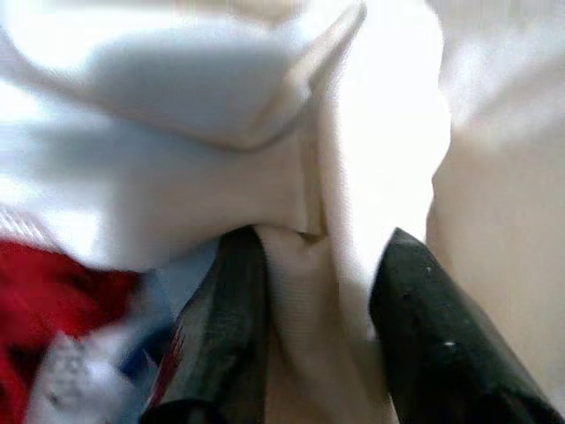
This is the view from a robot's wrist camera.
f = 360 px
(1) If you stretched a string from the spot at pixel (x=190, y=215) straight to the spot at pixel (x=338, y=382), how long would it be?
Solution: 50 millimetres
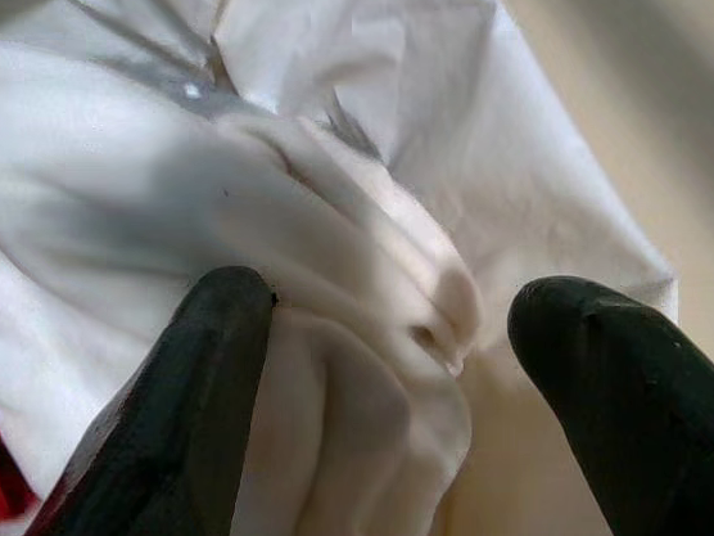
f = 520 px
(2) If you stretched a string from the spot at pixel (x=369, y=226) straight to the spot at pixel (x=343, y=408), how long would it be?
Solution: 50 millimetres
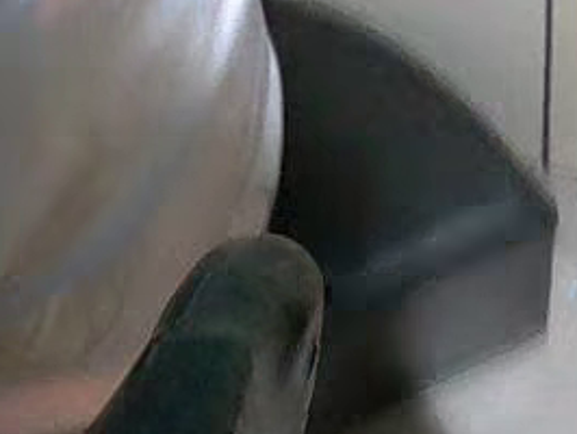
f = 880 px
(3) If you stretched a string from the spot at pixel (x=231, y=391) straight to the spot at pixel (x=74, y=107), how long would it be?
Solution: 252 millimetres
